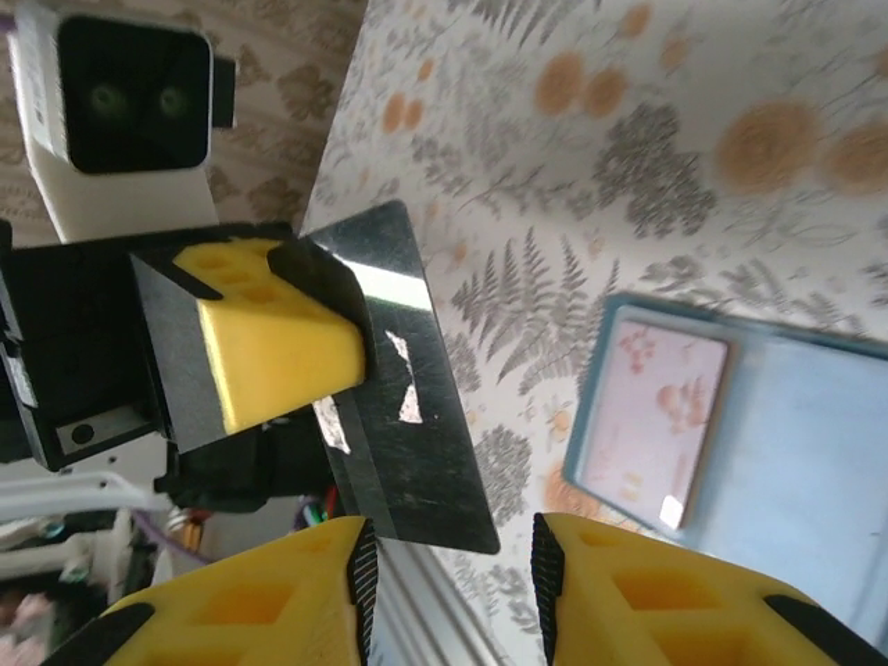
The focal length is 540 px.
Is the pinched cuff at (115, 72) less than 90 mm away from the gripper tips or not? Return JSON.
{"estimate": null}
Distance of the glossy dark card from the gripper fingertips in mm? Return JSON.
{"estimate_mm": 44}
